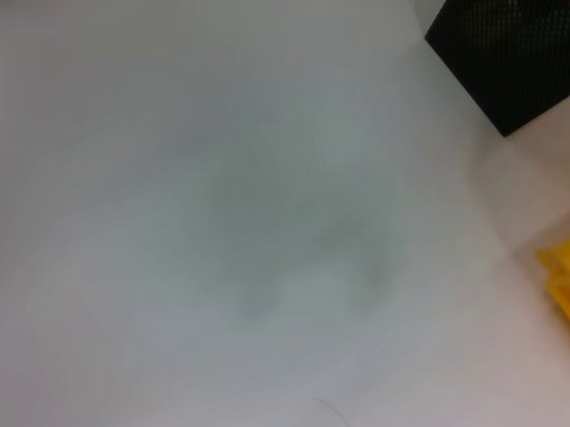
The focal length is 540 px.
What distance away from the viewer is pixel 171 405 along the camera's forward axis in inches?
10.57

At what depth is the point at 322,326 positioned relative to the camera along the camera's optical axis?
0.275 metres

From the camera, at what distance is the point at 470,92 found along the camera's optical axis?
289 millimetres

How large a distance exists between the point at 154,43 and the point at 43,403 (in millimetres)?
193

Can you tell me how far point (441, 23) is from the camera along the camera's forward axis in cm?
27.2

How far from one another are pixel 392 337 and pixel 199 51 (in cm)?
18.2

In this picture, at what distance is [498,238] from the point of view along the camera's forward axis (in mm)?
283

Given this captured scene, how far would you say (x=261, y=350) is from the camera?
273 millimetres

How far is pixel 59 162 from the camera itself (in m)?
0.282

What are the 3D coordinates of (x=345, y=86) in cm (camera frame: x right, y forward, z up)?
(2.9, 29.1, 6.9)

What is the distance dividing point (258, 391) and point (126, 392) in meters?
0.065

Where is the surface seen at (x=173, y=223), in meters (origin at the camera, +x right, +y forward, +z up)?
(-0.061, 0.280, -0.005)

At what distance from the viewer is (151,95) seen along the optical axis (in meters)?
0.288

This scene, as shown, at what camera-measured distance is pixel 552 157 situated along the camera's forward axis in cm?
28.9

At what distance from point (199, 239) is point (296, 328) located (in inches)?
2.65

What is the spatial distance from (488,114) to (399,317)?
4.60 inches

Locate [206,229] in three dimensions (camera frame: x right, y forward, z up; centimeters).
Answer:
(-4.4, 28.0, -0.8)

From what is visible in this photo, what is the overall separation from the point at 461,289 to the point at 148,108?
0.620ft
